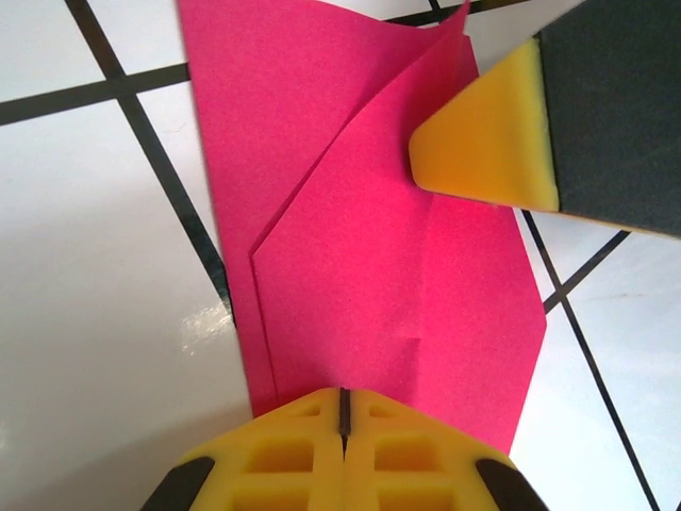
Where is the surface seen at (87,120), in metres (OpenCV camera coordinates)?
(-0.049, -0.027, 0.081)

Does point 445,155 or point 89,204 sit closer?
point 89,204

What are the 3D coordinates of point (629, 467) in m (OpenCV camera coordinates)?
(0.103, 0.075, 0.148)

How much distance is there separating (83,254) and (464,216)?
9.8 centimetres

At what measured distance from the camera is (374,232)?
107 mm

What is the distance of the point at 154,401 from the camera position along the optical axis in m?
0.080

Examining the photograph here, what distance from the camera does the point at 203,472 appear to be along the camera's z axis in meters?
0.061

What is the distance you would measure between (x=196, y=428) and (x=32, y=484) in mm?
27

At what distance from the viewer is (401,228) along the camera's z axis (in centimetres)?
11.2

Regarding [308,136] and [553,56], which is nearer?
[553,56]

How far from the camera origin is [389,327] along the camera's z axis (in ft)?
0.348

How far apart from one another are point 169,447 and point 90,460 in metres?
0.013

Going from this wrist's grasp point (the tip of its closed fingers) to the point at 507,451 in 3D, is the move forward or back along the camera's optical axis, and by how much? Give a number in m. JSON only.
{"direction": "forward", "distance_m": 0.027}

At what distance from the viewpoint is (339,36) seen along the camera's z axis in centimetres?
11.2

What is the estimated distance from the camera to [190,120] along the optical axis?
90 millimetres

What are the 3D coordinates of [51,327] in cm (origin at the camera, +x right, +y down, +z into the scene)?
(-5.1, 1.2, 7.4)

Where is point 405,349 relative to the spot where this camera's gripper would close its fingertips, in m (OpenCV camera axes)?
(0.016, -0.011, 0.014)

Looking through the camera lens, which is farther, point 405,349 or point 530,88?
point 405,349

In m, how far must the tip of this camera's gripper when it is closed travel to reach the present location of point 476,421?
0.045

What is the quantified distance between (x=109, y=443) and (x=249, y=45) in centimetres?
8.9

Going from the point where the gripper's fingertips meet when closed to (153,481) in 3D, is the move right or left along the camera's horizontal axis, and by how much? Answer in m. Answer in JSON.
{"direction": "left", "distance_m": 0.036}

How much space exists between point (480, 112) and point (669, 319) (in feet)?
0.488

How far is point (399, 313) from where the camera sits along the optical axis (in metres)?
0.108

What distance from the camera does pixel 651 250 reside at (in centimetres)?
17.6

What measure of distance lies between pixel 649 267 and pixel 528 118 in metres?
0.132
